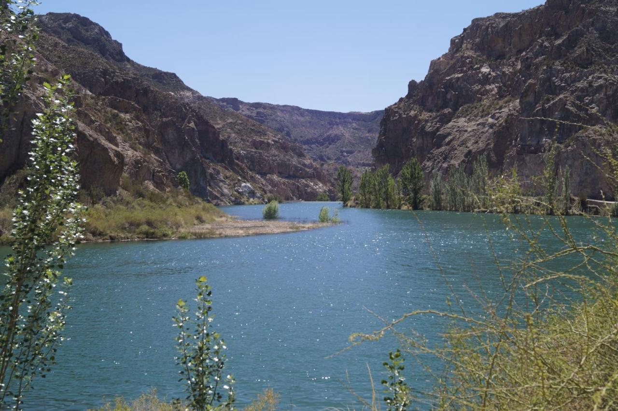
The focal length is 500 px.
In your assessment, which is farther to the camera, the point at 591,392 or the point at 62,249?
the point at 62,249

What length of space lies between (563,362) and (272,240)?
3961 cm

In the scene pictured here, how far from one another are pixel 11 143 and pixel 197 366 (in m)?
38.2

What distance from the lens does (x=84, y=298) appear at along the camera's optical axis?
19.9m

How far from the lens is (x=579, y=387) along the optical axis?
2295mm

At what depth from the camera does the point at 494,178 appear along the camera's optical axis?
13.3 ft

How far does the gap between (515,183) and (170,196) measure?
59.5 metres

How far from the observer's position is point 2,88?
5.29m

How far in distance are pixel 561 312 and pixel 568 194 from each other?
62.4 m

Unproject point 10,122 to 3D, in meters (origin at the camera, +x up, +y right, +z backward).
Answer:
(4.76, -17.15, -28.95)

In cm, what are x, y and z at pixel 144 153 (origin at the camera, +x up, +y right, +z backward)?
(672, -2129, -6519)

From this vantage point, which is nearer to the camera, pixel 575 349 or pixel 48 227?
pixel 575 349

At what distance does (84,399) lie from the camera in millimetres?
10742

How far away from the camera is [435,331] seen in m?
14.5

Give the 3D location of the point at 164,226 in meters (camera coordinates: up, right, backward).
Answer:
(-1.86, -13.08, -45.53)

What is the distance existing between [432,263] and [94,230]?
2610 cm

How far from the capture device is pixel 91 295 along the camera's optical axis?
805 inches

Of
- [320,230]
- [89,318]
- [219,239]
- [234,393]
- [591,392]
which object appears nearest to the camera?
[591,392]

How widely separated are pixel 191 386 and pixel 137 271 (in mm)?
21553

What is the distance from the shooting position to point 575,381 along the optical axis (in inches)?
106

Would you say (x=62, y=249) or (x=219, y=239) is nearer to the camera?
(x=62, y=249)

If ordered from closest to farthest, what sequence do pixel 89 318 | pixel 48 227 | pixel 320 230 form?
1. pixel 48 227
2. pixel 89 318
3. pixel 320 230

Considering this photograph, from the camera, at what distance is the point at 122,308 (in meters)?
18.6
